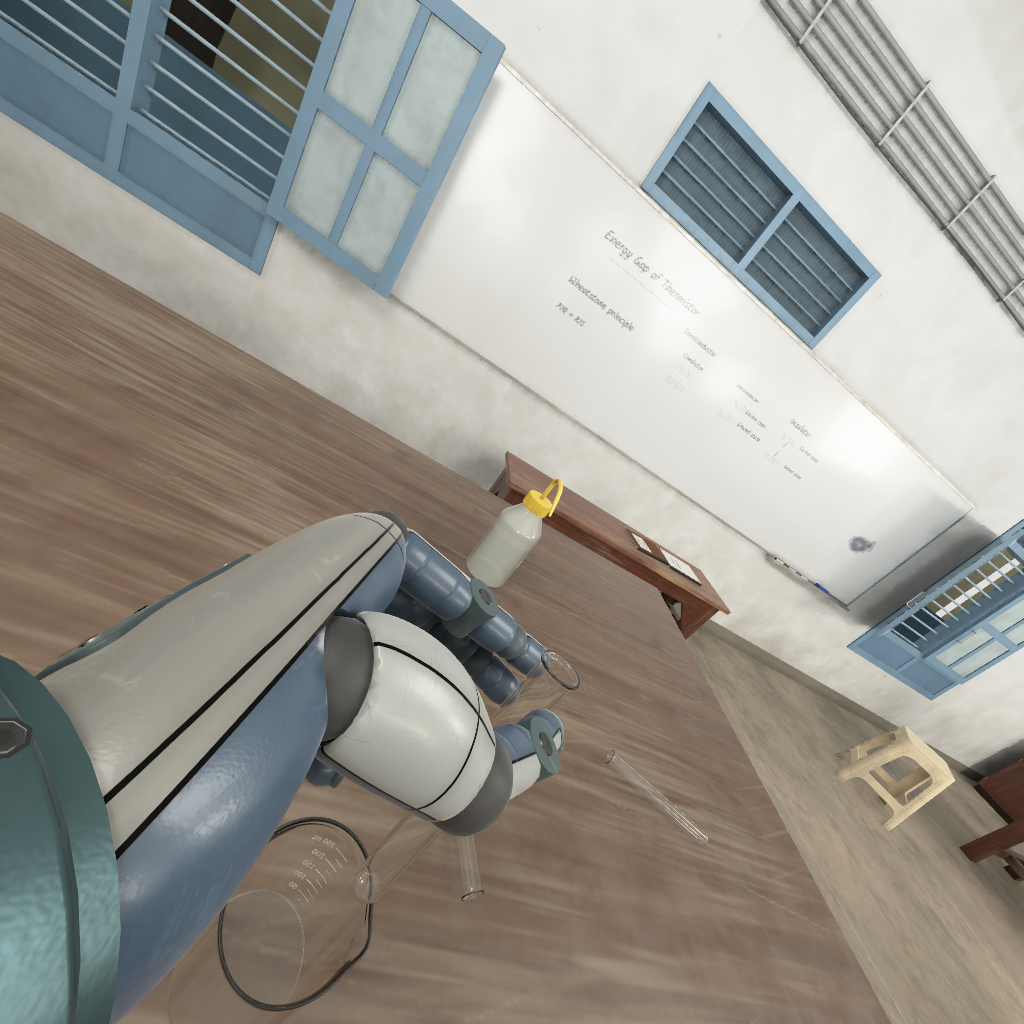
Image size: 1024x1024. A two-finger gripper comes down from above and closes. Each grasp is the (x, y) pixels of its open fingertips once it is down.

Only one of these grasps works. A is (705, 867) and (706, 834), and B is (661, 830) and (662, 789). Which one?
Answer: B

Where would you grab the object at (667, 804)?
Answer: [[652, 820], [660, 788]]

